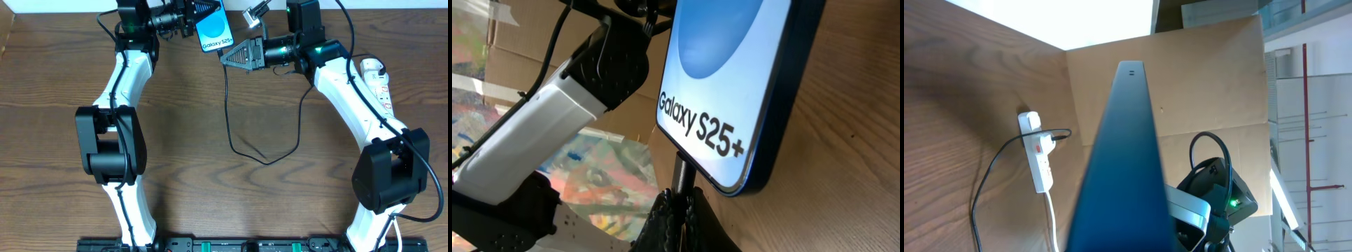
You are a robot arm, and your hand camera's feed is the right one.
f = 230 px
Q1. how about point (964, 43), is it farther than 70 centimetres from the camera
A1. No

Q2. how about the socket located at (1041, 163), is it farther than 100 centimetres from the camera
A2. No

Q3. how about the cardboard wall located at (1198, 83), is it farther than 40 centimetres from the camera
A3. Yes

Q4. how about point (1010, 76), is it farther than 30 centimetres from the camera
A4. Yes

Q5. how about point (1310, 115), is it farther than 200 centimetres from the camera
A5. Yes

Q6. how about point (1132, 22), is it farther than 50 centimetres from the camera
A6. Yes

